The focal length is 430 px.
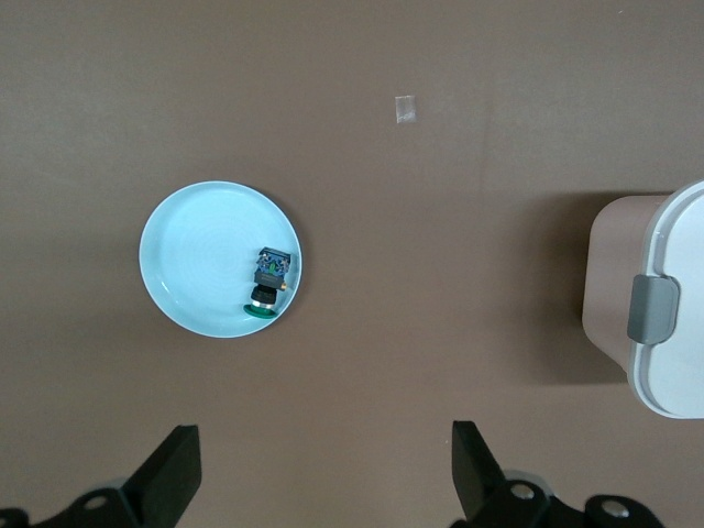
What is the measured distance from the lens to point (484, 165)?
1.648 ft

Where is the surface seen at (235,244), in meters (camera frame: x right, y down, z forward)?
(-0.142, -0.028, 0.505)

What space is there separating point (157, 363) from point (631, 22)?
2.259 feet

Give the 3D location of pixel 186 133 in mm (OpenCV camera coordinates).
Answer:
(-190, -152, 477)

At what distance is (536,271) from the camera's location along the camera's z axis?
533 millimetres

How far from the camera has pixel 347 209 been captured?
50.5 cm

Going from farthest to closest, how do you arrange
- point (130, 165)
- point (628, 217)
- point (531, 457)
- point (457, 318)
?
point (531, 457)
point (457, 318)
point (130, 165)
point (628, 217)

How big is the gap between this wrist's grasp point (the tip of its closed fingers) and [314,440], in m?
0.44

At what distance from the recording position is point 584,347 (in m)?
0.56

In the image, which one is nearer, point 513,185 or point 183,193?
point 183,193

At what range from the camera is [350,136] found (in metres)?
0.49

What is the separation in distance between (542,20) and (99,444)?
748mm

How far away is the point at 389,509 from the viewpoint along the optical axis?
1.956ft

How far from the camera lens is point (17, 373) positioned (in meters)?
0.53

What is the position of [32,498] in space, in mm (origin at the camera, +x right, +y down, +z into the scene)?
(-428, 305, 562)

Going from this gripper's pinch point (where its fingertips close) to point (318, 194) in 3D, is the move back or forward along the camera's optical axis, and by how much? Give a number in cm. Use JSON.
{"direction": "forward", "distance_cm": 33.5}

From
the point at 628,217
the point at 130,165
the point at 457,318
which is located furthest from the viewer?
the point at 457,318

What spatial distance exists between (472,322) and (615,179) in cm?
24.5

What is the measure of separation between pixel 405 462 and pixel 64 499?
0.46 meters

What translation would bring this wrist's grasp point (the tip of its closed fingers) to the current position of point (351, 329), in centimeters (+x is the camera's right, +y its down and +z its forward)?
(0.5, 1.4, 37.2)

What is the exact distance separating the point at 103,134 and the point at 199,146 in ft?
0.35

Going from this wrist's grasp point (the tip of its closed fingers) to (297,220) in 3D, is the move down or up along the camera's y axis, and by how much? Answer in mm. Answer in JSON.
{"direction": "up", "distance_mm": 119}

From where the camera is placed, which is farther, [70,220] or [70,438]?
[70,438]

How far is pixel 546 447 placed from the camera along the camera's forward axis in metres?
0.59

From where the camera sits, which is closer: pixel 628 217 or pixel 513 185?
pixel 628 217

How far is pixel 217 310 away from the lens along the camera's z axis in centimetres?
52.0

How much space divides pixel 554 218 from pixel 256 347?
40.2 cm
